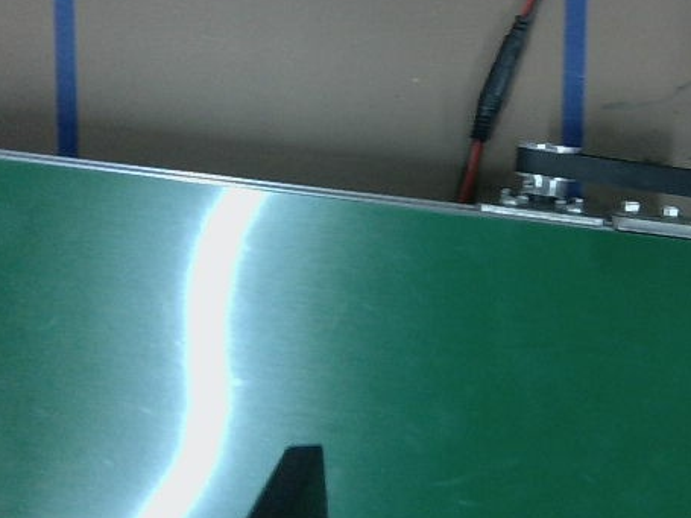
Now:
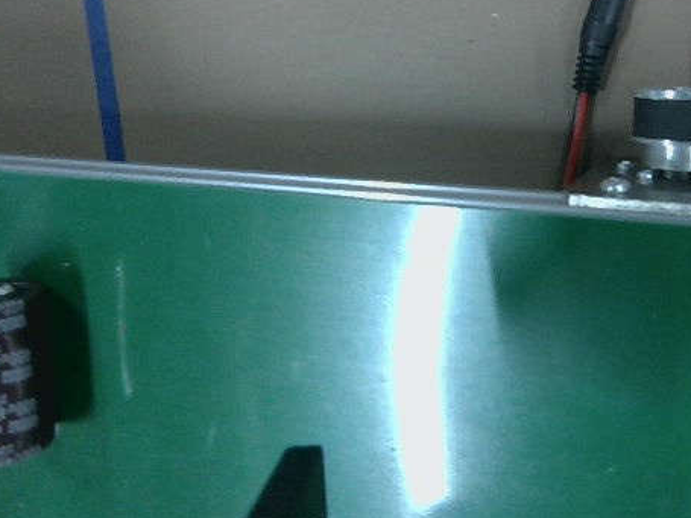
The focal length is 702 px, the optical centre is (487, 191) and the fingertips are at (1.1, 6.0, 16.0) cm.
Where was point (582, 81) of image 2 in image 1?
[477, 133]
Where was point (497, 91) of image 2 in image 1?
[414, 133]
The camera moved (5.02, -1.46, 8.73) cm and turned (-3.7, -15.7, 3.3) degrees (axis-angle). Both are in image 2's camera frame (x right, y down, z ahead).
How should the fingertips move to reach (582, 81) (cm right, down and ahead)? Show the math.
Match in image 1: (477, 133)
Lens distortion: small
With the camera's turn undone = (477, 133) rotated by (3.7, 15.7, -3.3) degrees = (669, 79)
Disparity in x = 669 − 582 = 87 px
Pixels from centre = 669 − 487 = 182 px
Depth = (focal length × move right − pixels from centre × move ahead) ÷ disparity = (702 × 5.02 − 182 × 8.73) ÷ 87 = (3524.04 − 1588.86) ÷ 87 = 1935.18 ÷ 87 = 22.2 cm
Right of the camera = (x − centre x) × depth ÷ focal length = (582 − 487) × 22.2 ÷ 702 = 3.0 cm
Down from the camera = (y − centre y) × depth ÷ focal length = (81 − 191) × 22.2 ÷ 702 = -3.5 cm
Offset = (right, down, depth) − fingertips = (3.0, -3.5, 22.2) − (1.1, 6.0, 16.0) = (1.9, -9.5, 6.2) cm
Would closing now pinch that exact spot? no
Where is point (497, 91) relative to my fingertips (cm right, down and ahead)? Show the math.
Match in image 1: (414, 133)
Lens distortion: small
With the camera's turn undone = (414, 133) rotated by (3.7, 15.7, -3.3) degrees = (603, 85)
Disparity in x = 603 − 497 = 106 px
Pixels from centre = 603 − 487 = 116 px
Depth = (focal length × move right − pixels from centre × move ahead) ÷ disparity = (702 × 5.02 − 116 × 8.73) ÷ 106 = (3524.04 − 1012.68) ÷ 106 = 2511.36 ÷ 106 = 23.7 cm
Right of the camera = (x − centre x) × depth ÷ focal length = (497 − 487) × 23.7 ÷ 702 = 0.3 cm
Down from the camera = (y − centre y) × depth ÷ focal length = (91 − 191) × 23.7 ÷ 702 = -3.4 cm
Offset = (right, down, depth) − fingertips = (0.3, -3.4, 23.7) − (1.1, 6.0, 16.0) = (-0.8, -9.4, 7.7) cm
Would closing now pinch that exact spot? no
